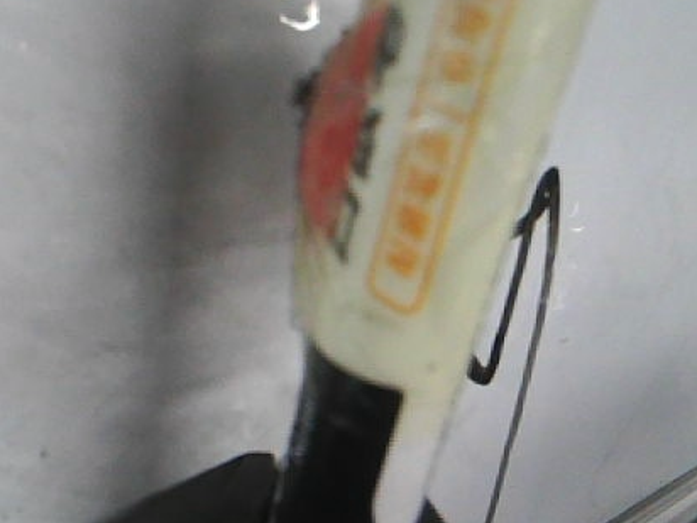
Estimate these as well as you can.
straight-line distance point (315, 168) to the marker near (440, 141) - 1.4 centimeters
dist point (422, 449) to point (471, 127) - 3.2 centimeters
point (417, 141) z distance from camera - 7.2 centimeters
dist point (239, 27) to point (479, 254) - 6.8 centimeters
the marker near (440, 141) depth estimate - 7.2 centimeters
point (417, 141) ↔ point (308, 187) distance - 1.5 centimeters
viewer distance to point (479, 254) - 7.5 centimeters
shallower of point (422, 449) and point (239, 27) - point (422, 449)
